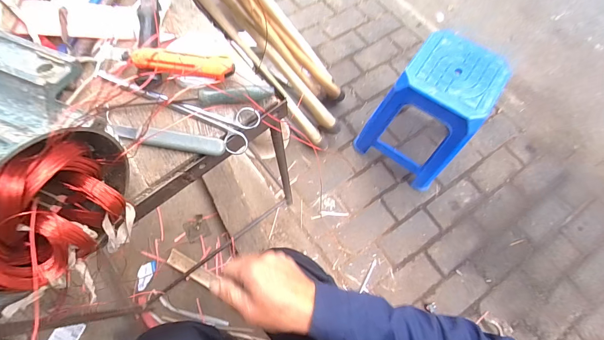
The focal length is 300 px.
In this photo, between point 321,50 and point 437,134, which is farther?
point 321,50

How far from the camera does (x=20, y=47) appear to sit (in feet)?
0.856

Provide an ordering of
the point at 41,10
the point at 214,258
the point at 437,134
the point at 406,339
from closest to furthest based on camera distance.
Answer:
the point at 406,339 → the point at 41,10 → the point at 214,258 → the point at 437,134

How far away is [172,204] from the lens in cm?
100.6

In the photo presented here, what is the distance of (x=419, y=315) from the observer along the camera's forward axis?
0.360 metres

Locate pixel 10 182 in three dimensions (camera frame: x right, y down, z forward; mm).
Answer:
(-227, 9, 236)

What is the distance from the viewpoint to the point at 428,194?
1.255m

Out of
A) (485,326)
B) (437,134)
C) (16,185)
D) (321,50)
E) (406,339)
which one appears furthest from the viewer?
(321,50)

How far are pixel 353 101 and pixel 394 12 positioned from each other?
761 mm

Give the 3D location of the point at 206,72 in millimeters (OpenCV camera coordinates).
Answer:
(-129, -133, 412)

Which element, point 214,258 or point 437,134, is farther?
point 437,134

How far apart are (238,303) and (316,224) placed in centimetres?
85.1

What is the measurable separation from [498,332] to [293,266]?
3.482 ft

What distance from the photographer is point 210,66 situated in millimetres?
410

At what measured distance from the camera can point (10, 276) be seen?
268 millimetres

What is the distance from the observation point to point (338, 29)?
1.631m

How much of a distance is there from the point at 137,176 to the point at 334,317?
30.4cm

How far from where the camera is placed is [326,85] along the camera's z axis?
1.250 m

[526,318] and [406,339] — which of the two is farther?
[526,318]

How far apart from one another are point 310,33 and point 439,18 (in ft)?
3.661

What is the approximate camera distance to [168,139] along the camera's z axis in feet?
1.329

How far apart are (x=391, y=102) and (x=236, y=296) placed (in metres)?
0.852

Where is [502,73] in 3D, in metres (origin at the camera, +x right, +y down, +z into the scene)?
(0.640, -0.307, 0.967)
